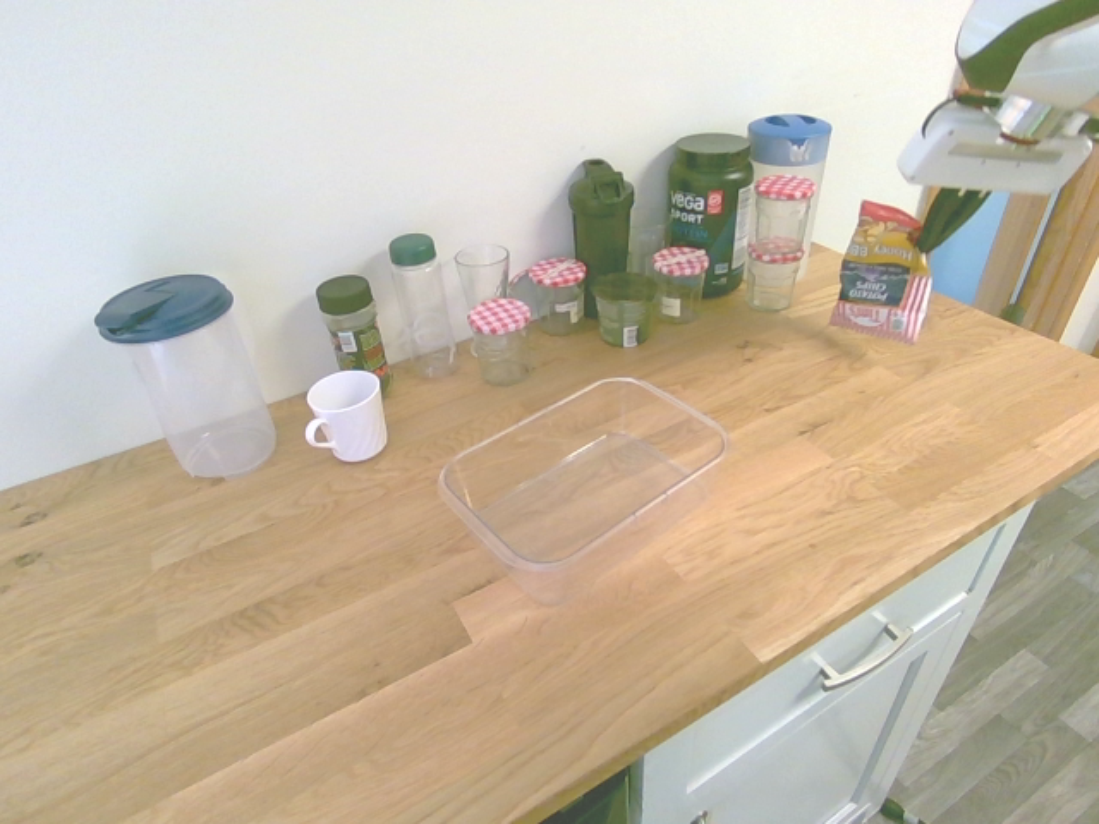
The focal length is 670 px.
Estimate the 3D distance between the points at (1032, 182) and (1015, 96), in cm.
22.1
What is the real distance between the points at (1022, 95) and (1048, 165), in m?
0.216
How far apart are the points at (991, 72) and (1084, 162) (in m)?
0.268
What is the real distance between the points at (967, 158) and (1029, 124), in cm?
6.2
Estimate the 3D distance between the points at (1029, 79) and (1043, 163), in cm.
22.5
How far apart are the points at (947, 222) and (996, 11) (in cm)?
28.3
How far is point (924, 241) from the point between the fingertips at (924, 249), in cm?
1.8
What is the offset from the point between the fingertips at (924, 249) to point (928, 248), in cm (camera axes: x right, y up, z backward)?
-0.5, -0.2, 1.7
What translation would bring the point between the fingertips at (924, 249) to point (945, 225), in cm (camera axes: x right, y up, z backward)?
0.0, 1.8, 4.4
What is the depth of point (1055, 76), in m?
0.560
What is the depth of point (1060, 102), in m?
0.577
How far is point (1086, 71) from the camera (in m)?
0.552
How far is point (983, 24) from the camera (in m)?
0.570
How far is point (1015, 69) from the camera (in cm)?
55.9
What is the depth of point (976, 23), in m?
0.579
